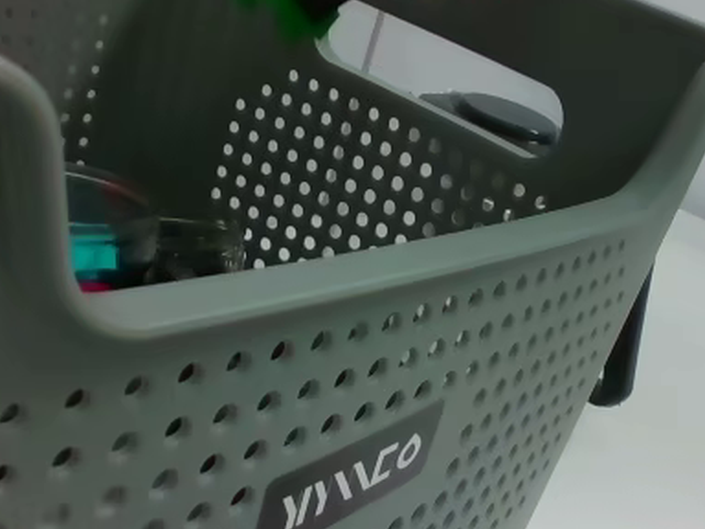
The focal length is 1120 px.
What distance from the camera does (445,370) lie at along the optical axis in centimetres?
24.0

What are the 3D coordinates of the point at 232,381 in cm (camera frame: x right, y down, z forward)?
(-2.0, 1.9, 18.3)

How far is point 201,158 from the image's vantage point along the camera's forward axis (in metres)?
0.475

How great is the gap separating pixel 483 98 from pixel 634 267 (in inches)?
7.63

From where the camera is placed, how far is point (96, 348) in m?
0.153

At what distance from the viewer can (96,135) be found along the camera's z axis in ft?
1.528

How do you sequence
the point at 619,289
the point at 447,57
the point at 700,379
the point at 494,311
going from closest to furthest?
the point at 494,311 < the point at 619,289 < the point at 700,379 < the point at 447,57

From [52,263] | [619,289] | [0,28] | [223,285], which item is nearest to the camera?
[52,263]

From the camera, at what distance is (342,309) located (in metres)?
0.196

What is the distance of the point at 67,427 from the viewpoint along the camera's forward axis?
0.160 metres

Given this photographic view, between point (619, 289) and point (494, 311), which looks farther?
point (619, 289)

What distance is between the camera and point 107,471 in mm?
171

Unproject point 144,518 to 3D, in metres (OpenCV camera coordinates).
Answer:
(-0.034, 0.042, 0.183)

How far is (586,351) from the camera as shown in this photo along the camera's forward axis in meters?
0.326

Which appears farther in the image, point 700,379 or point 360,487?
point 700,379

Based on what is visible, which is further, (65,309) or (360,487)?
(360,487)

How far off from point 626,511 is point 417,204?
0.502ft

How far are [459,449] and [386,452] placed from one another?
39 mm

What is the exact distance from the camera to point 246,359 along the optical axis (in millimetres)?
183

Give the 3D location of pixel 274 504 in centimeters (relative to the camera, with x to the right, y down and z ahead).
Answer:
(-1.5, 4.5, 21.0)

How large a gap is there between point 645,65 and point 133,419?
0.805ft

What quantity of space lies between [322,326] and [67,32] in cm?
27.9

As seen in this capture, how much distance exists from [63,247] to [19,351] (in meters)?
0.021
